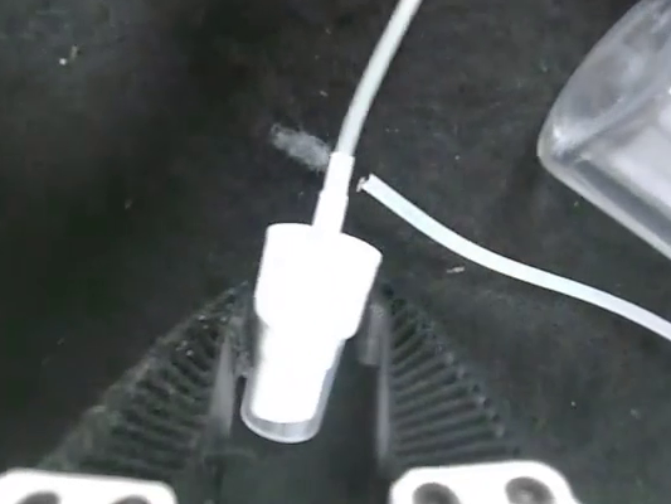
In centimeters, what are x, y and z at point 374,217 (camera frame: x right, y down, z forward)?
(0.9, -0.8, 13.6)

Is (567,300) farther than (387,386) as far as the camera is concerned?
Yes

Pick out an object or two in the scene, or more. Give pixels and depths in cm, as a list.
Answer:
- tube (384, 48): 13.0 cm

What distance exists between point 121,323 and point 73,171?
39 mm

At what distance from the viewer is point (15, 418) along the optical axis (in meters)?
0.149

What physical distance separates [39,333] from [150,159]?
0.053m

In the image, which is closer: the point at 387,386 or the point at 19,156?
the point at 387,386

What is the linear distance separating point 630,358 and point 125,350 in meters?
0.125

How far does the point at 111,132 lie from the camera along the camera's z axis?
136mm

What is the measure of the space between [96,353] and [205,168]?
5.6cm

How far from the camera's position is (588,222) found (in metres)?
0.136

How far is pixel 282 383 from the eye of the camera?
11.7 cm

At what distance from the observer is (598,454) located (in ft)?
0.480

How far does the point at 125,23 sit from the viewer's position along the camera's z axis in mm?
131

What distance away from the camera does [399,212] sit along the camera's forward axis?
0.448 ft

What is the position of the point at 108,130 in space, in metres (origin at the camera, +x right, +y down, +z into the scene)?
(-0.055, -0.029, 0.136)

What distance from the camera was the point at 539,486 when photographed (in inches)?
3.18
